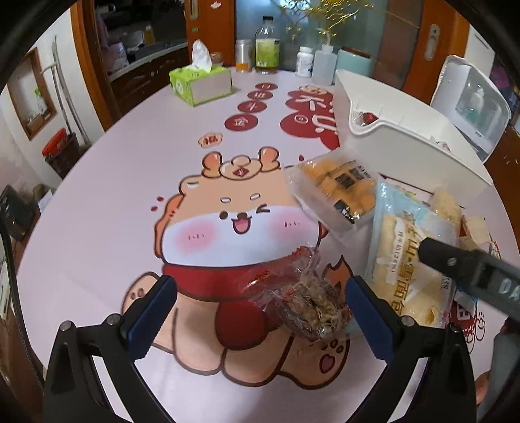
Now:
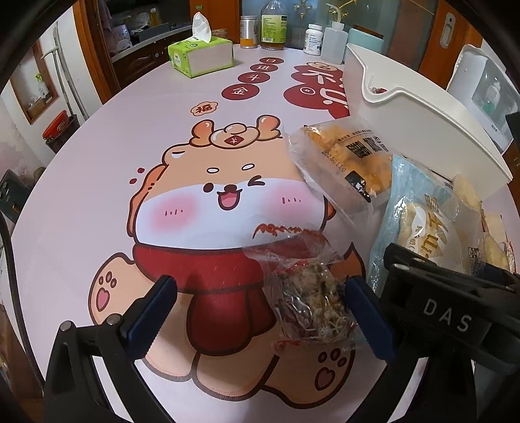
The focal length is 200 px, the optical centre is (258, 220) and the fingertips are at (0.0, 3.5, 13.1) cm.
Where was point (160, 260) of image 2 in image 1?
[188, 277]
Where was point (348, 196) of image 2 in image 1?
[336, 219]
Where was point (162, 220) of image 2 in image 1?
[186, 243]
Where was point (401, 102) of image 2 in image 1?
[383, 132]
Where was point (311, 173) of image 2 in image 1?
[306, 201]
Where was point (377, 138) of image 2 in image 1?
[361, 166]
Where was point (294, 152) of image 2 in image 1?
[292, 184]
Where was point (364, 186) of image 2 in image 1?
[348, 211]
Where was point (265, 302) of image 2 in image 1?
[276, 304]
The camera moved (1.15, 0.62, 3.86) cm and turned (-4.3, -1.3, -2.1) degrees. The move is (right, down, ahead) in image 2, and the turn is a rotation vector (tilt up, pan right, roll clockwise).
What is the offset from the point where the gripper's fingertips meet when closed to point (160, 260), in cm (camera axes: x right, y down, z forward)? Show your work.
In image 1: (188, 277)
Lens distortion: too large to triangulate
Estimated depth ≈ 13.3 cm
Right of the camera ≈ -7.2 cm
Down from the camera ≈ 3.0 cm
From the fingertips = (right, down, depth) − fingertips = (-7.2, 3.0, 13.3) − (0.0, 3.5, 13.1) = (-7.2, -0.5, 0.2) cm
Is that point where the fingertips would close? no
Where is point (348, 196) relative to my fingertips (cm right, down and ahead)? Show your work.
In image 1: (336, 219)
Lens distortion: too large to triangulate
Estimated depth ≈ 12.5 cm
Right of the camera ≈ 6.0 cm
Down from the camera ≈ -1.6 cm
From the fingertips = (right, down, depth) − fingertips = (6.0, -1.6, 12.5) − (0.0, 3.5, 13.1) = (6.0, -5.1, -0.6) cm
Is that point where the fingertips would close? no
